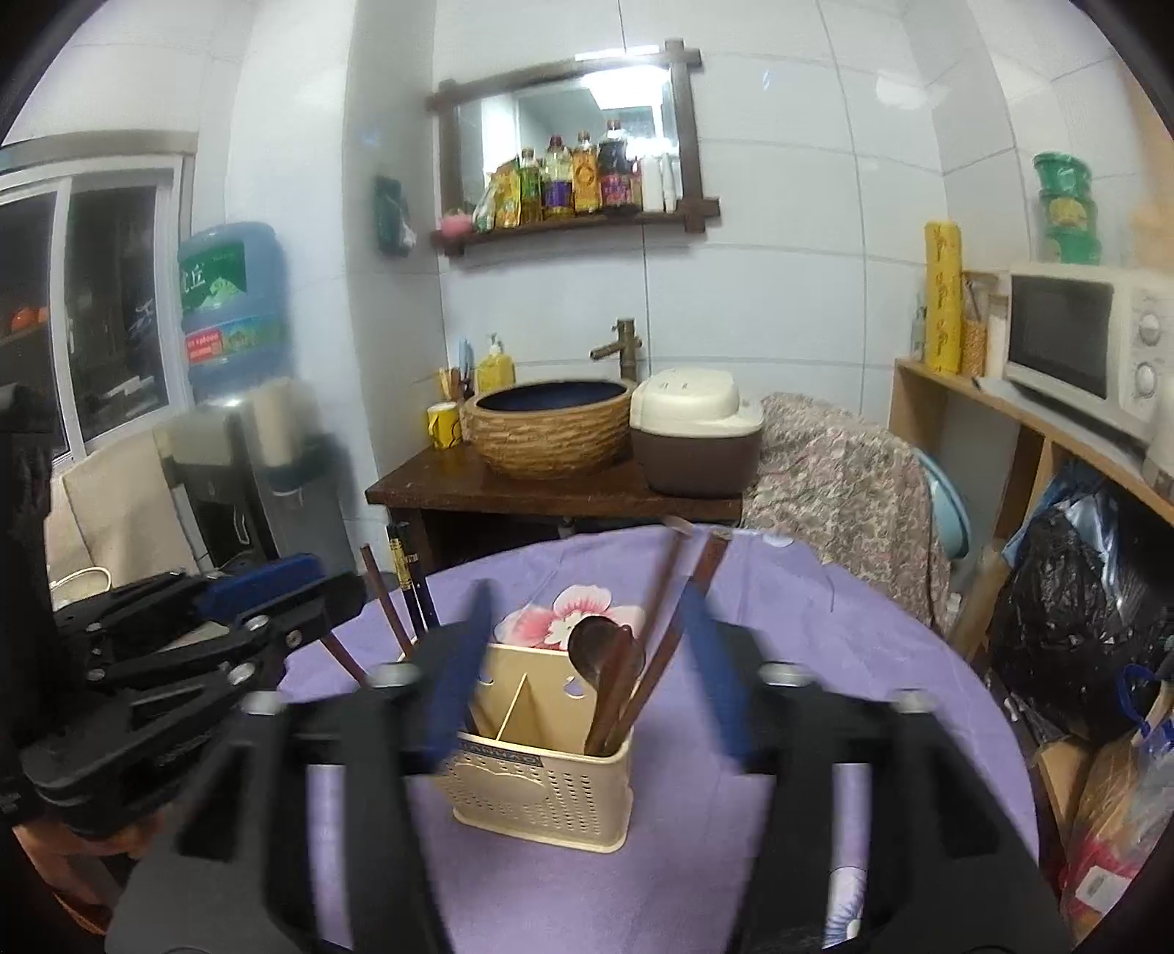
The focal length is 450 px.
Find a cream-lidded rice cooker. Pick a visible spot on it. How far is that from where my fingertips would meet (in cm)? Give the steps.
Where the fingertips would meet: at (592, 597), depth ≈ 12.9 cm
Cream-lidded rice cooker: at (695, 432), depth ≈ 69.3 cm
Forward = object depth − fingertip depth = 69.3 − 12.9 = 56.4 cm
Right of the fingertips ≈ 16.6 cm
Down from the fingertips ≈ -10.1 cm
Distance = √(forward² + right² + down²) = √(56.4² + 16.6² + (-10.1)²) = 59.7 cm
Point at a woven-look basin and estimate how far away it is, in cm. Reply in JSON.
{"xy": [548, 428], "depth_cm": 82.0}
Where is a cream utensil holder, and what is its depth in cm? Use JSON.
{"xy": [527, 783], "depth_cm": 20.1}
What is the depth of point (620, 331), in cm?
105.2
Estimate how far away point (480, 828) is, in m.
0.256
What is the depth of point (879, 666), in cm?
35.3
